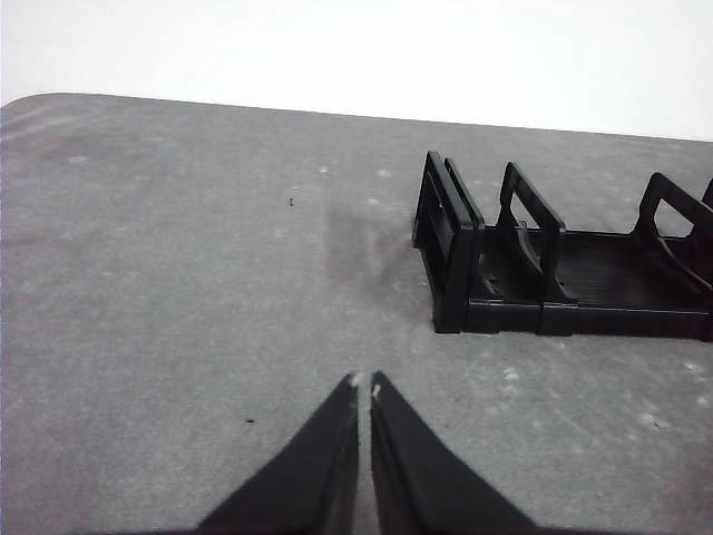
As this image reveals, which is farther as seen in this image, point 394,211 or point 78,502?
point 394,211

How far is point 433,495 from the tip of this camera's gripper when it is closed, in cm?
5.1

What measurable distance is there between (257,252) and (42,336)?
150mm

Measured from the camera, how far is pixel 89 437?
0.24 meters

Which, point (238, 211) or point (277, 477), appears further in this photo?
point (238, 211)

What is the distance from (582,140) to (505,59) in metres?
0.15

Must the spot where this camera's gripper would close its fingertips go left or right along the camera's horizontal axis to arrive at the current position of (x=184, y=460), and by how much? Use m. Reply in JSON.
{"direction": "left", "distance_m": 0.084}

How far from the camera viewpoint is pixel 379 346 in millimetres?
310

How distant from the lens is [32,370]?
26.9cm

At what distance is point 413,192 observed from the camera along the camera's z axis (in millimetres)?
509

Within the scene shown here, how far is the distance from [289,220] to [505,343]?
0.694 feet

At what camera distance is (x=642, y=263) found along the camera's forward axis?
415mm

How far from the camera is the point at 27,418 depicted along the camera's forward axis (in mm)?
243

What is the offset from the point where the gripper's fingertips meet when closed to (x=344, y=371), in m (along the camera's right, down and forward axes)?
(-0.013, 0.030, 0.166)

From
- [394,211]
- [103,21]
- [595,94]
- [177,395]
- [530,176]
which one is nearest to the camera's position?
[177,395]

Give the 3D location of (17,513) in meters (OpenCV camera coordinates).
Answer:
(-0.141, 0.100, 0.204)

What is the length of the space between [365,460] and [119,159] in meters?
0.41

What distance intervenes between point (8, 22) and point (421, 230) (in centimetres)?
60.0

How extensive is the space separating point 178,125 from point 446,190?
0.41 metres

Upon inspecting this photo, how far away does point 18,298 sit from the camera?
31.6 centimetres

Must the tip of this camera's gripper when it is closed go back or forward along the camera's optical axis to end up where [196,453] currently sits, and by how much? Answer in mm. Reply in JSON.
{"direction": "forward", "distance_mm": 113}

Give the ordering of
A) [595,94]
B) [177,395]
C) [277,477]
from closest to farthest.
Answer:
[277,477] < [177,395] < [595,94]

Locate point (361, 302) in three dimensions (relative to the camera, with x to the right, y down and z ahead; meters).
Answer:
(-0.003, 0.024, 0.346)

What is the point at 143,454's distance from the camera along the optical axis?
23.3 cm

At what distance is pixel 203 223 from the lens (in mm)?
416

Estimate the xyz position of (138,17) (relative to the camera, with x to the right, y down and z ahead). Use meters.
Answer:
(-0.280, -0.311, 0.629)
